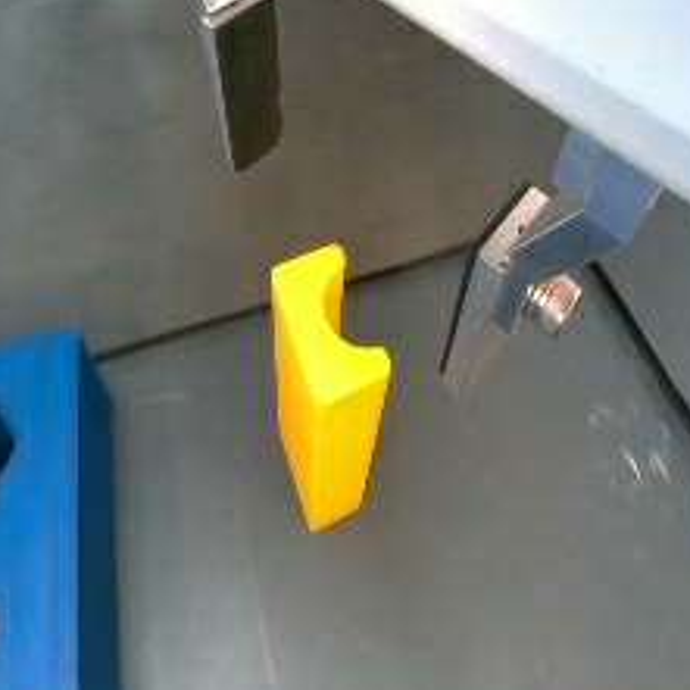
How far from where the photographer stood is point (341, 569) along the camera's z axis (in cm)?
23.8

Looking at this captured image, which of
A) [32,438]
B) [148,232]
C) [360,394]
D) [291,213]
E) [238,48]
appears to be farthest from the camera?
[291,213]

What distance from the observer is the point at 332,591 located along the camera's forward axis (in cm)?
23.3

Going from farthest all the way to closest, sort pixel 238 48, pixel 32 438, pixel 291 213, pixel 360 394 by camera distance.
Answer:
1. pixel 291 213
2. pixel 32 438
3. pixel 360 394
4. pixel 238 48

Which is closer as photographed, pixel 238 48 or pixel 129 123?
pixel 238 48

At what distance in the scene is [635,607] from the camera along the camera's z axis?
24.1cm

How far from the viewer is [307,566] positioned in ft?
0.776

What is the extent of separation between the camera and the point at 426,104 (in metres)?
0.297

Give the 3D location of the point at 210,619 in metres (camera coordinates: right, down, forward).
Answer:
(-0.062, 0.095, 0.223)

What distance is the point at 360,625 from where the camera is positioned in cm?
22.7

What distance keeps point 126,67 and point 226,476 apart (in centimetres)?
16.8

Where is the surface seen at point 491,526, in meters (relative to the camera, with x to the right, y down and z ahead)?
(0.075, 0.069, 0.253)

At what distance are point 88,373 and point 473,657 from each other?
0.207 m

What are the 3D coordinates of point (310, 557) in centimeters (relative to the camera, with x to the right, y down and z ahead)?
(-1.7, 7.8, 23.9)

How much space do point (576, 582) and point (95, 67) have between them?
1.016ft

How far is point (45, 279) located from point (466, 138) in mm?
254

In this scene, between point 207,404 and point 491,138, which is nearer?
point 207,404

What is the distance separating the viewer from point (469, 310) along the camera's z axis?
0.125 meters

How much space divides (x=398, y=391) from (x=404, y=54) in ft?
0.490

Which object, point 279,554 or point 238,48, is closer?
point 238,48

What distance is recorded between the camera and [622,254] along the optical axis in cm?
31.4

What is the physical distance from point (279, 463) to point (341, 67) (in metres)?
0.171

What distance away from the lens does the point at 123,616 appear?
220 mm
